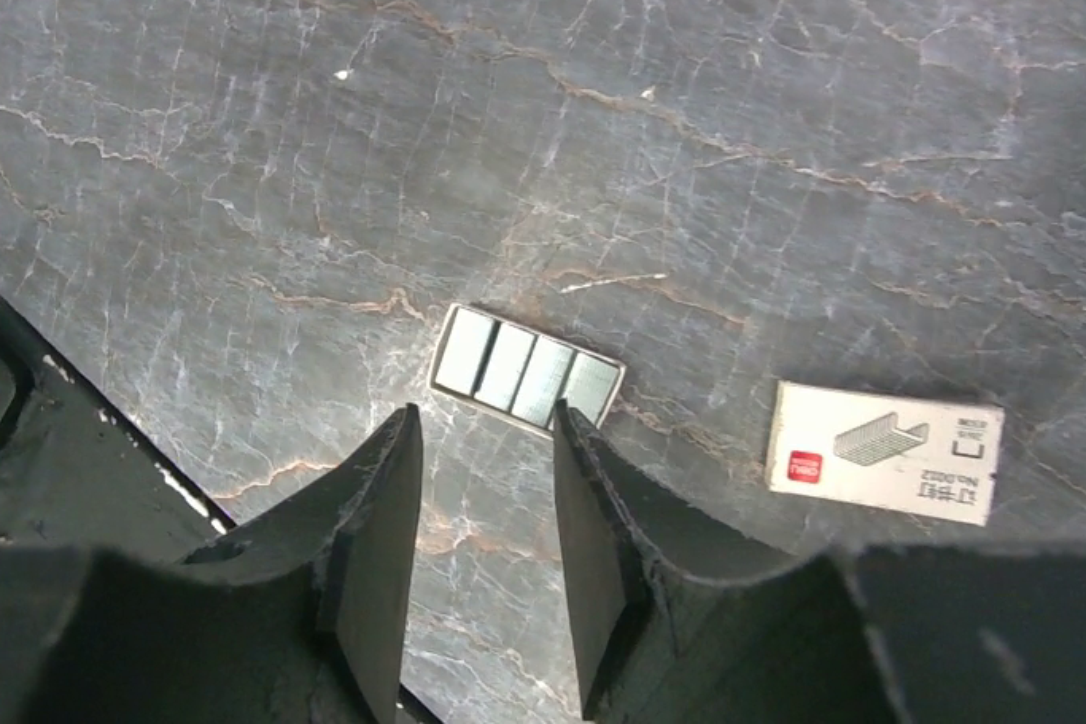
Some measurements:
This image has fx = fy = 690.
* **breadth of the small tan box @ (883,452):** 3.0 cm
